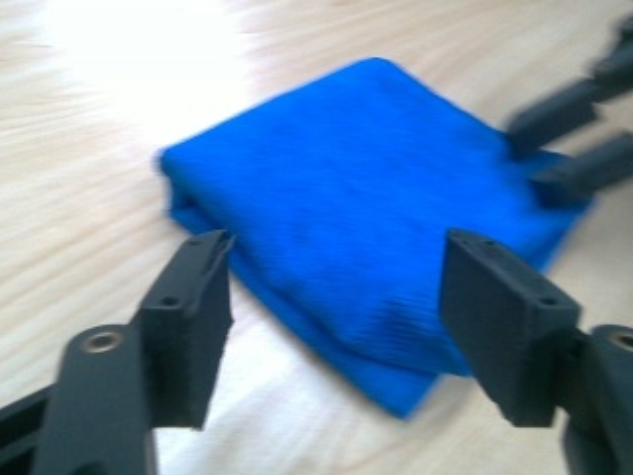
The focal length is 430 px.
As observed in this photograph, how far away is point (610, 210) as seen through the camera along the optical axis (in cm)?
23.3

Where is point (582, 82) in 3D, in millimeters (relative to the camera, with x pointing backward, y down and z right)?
(-201, -70, 120)

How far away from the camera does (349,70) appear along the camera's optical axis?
0.234 meters

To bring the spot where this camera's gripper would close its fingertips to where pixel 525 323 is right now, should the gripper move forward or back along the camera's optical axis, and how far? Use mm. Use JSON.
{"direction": "back", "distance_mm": 41}

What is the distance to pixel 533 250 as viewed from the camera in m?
0.186

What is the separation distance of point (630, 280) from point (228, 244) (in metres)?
0.195

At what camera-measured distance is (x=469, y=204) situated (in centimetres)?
19.8

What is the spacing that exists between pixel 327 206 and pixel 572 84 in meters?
0.128

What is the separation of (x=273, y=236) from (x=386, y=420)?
0.250 feet

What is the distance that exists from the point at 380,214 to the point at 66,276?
130mm

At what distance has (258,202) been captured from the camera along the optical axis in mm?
168

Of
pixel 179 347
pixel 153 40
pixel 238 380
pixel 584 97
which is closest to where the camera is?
pixel 179 347

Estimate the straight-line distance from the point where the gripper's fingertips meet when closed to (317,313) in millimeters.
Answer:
46

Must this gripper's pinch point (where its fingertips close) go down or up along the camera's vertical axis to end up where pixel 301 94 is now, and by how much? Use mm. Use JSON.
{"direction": "up", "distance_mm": 78}

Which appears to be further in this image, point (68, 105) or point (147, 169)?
point (68, 105)

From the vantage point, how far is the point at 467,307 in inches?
3.60

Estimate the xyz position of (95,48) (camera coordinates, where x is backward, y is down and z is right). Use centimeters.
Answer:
(-26.1, -11.9, -13.9)

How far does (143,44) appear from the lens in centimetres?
27.1

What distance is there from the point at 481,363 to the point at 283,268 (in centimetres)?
8.8

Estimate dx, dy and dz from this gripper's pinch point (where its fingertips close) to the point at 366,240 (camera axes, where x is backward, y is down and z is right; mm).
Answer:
(-61, -6, 17)

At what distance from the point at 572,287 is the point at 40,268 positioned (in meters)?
0.225

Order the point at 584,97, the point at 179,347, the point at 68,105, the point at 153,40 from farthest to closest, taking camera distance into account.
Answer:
1. the point at 153,40
2. the point at 68,105
3. the point at 584,97
4. the point at 179,347

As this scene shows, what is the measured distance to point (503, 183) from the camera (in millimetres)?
210

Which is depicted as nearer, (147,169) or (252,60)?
(147,169)

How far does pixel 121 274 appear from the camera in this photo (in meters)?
0.166

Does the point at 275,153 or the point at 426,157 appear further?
the point at 426,157

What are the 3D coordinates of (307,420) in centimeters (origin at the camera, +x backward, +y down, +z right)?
(-14.3, 6.1, -0.3)
